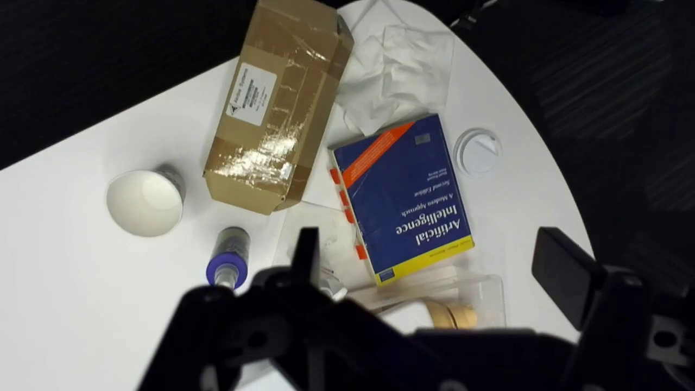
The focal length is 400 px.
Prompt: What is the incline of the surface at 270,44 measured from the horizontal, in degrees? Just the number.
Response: 8

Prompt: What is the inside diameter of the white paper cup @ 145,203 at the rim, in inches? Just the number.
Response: 3.0

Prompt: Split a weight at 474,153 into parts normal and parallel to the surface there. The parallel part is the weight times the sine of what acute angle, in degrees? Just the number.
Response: 1

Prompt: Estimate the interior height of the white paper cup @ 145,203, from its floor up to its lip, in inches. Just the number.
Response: 4.1

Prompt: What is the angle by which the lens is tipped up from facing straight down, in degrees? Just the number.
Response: 16

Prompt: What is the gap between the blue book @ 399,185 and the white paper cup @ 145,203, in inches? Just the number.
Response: 8.3

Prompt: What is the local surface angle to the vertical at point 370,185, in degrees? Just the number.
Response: 89

